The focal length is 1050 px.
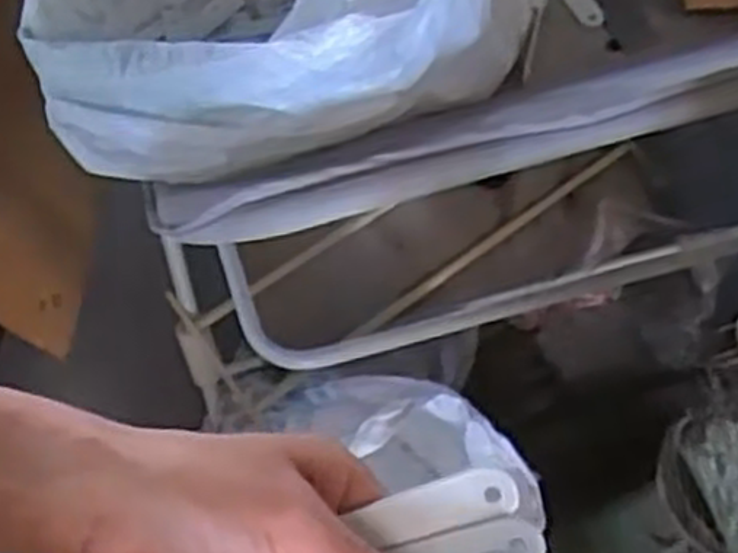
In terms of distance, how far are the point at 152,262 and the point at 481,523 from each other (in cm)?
83.3

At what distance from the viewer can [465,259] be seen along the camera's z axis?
1.35 m

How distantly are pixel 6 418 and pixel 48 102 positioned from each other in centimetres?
38.6

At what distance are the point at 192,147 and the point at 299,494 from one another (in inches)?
13.68

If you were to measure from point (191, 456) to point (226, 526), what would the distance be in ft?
0.08

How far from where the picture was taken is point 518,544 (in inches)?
13.95

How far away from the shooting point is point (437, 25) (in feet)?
1.93

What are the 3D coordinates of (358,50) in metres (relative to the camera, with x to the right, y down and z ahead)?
(-0.007, -0.122, 0.564)

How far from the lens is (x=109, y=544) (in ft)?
1.08

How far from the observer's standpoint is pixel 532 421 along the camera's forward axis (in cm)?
138.6

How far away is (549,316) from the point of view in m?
1.50

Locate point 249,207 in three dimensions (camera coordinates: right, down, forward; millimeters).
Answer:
(-66, -38, 572)

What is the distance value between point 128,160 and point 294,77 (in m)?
0.15

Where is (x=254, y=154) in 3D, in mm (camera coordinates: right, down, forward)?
(-71, -73, 630)

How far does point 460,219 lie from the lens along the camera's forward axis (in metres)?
1.36

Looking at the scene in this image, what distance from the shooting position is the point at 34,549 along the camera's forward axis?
341 millimetres

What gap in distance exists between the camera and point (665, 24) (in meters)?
0.79
